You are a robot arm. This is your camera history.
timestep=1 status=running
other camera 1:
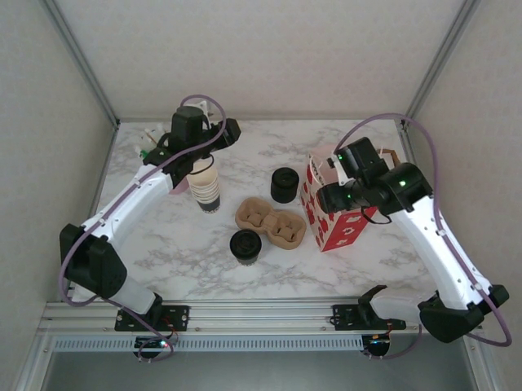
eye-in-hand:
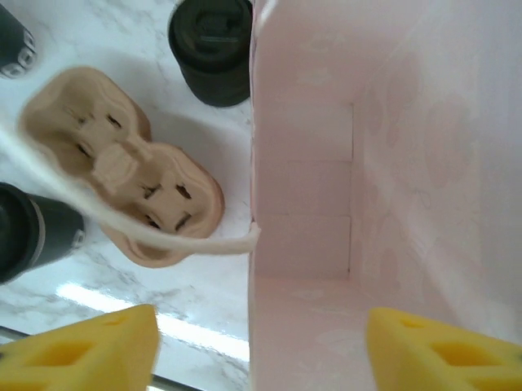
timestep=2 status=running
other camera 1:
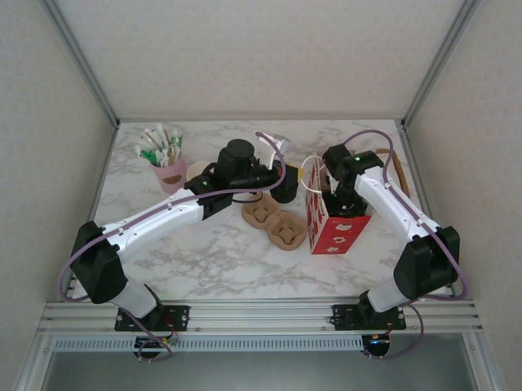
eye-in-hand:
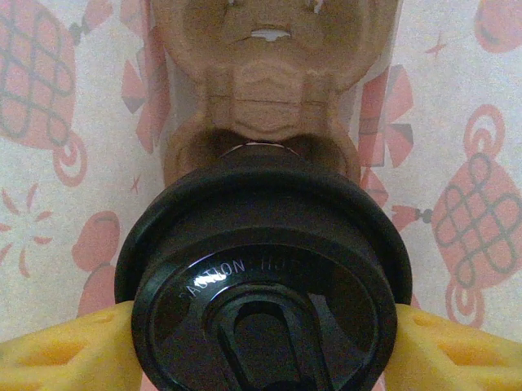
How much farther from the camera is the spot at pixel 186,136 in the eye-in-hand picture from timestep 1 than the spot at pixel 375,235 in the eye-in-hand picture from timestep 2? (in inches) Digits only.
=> 11.5
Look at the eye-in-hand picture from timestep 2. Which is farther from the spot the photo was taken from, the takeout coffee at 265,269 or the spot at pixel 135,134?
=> spot at pixel 135,134
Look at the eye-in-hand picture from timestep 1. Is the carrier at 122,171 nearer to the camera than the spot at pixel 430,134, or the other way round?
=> spot at pixel 430,134
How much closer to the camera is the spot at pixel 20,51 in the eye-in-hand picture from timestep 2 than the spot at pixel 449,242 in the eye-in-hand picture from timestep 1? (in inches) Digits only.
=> 4.4
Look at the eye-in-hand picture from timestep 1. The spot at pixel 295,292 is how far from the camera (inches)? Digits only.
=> 12.4
